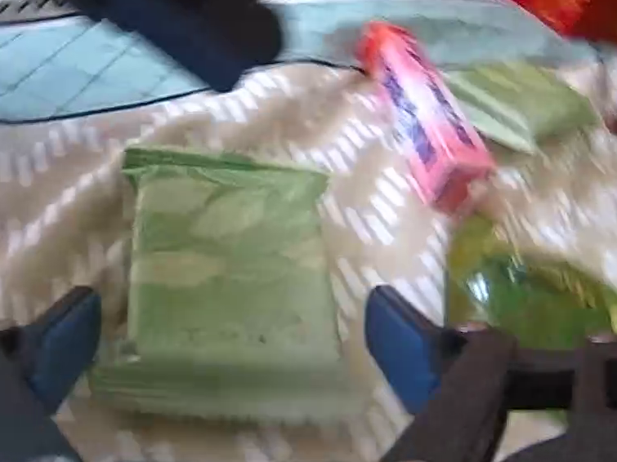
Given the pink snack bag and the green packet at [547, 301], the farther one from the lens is the pink snack bag.
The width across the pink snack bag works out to 28 mm.
